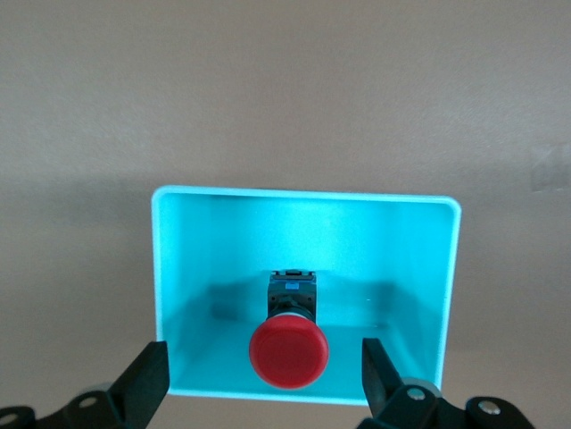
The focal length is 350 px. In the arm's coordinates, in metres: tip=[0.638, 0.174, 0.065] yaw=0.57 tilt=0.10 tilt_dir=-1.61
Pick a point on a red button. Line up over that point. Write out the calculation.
Red button: pixel (288, 352)
Where the gripper would land: (266, 349)
Error right in the image ≈ 0.011 m
Error up in the image ≈ 0.001 m
Image right, in the arm's axes = (cos(yaw), sin(yaw)) = (cos(0.57), sin(0.57)) = (0.842, 0.540)
Image up, in the arm's axes = (-sin(yaw), cos(yaw)) = (-0.540, 0.842)
Move = error right × image right + error up × image up = 0.011 × (0.842, 0.540) + 0.001 × (-0.540, 0.842) = (0.009, 0.007) m
Goal = tip + move = (0.638, 0.174) + (0.009, 0.007) = (0.647, 0.181) m
Length of the move = √(0.009² + 0.007²) = 0.011 m
Lined up to begin with (within 0.02 m)? 0.011 < 0.02, so yes
